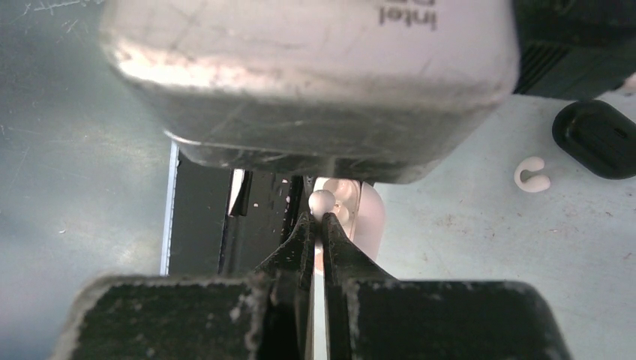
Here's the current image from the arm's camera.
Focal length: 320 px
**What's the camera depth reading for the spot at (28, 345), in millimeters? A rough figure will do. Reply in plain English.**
The spot at (28, 345) is at a depth of 420 millimeters.

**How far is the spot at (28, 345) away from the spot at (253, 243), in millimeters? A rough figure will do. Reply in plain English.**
A straight line from the spot at (28, 345) to the spot at (253, 243) would be 366 millimeters long.

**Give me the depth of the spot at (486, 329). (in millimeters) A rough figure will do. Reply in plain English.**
From the lens, the spot at (486, 329) is about 31 millimeters away.

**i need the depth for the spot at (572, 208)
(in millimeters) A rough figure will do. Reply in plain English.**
The estimated depth of the spot at (572, 208) from the camera is 253 millimeters.

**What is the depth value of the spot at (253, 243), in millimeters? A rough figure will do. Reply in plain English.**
From the lens, the spot at (253, 243) is about 319 millimeters away.

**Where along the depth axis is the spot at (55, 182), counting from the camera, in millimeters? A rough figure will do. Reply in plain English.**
The camera sees the spot at (55, 182) at a depth of 358 millimeters.

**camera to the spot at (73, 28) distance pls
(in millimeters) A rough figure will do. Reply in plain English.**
The depth of the spot at (73, 28) is 316 millimeters.

